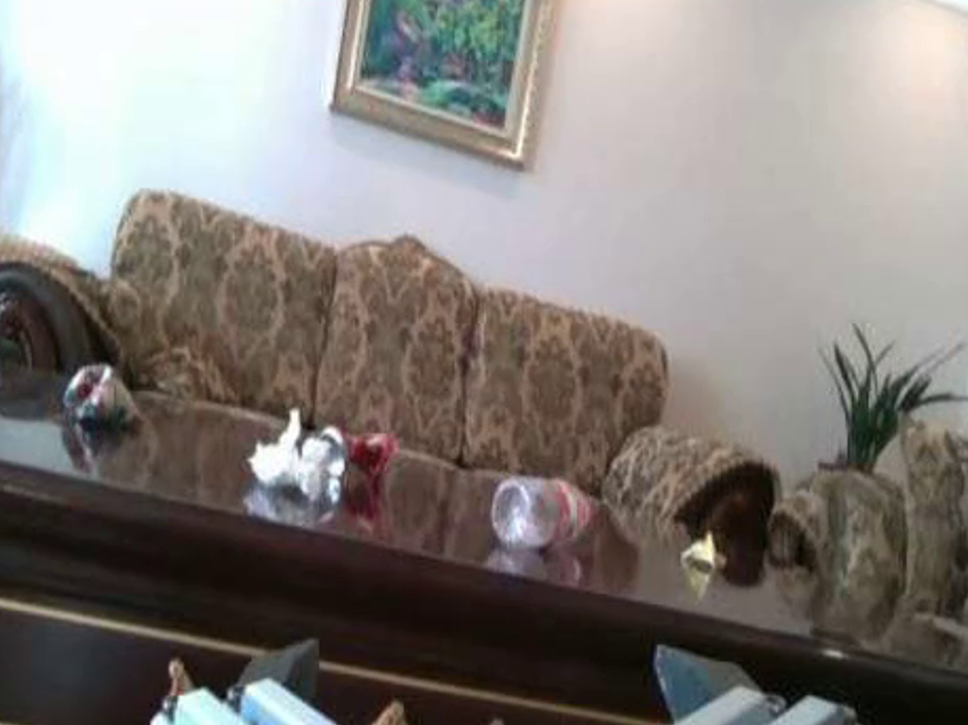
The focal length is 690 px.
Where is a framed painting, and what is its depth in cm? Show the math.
Pixel: (438, 34)
Endpoints: (342, 25), (546, 50)
Apparent size = sqrt((546 - 342)^2 + (50 - 25)^2) = 206 px
True size: about 81.9 cm
Depth = focal length * true size / apparent size = 690 * 81.9 / 206 = 274.3 cm
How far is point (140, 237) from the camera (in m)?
2.340
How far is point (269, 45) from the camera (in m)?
2.664
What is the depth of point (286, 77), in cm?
267.8
